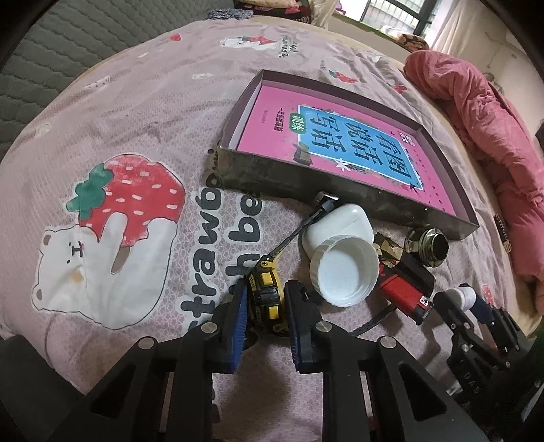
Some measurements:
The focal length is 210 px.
From where this photo was taken, how far away is the surface at (133,134)?
1. 176 millimetres
2. 117 millimetres
3. 78 millimetres
Answer: 1. 176 millimetres
From where this photo was taken, how far away is the surface at (150,294)?
1. 216 millimetres
2. 115 millimetres
3. 61 millimetres
Answer: 2. 115 millimetres
From where this photo was taken, how far away is the surface at (375,252)?
1. 136 millimetres
2. 74 millimetres
Answer: 1. 136 millimetres
From where this photo was taken, how far away is the surface at (151,165)?
1. 408 millimetres
2. 157 millimetres
3. 658 millimetres
4. 253 millimetres
Answer: 2. 157 millimetres
From where this photo was taken, how far away is the surface at (276,371)?
1. 112 millimetres
2. 170 millimetres
Answer: 1. 112 millimetres
From where this photo was taken, how far away is the surface at (384,164)?
1. 216 millimetres
2. 374 millimetres
Answer: 1. 216 millimetres
Range to the surface at (280,317)?
1. 220 millimetres
2. 47 millimetres
3. 473 millimetres
4. 102 millimetres
Answer: 4. 102 millimetres
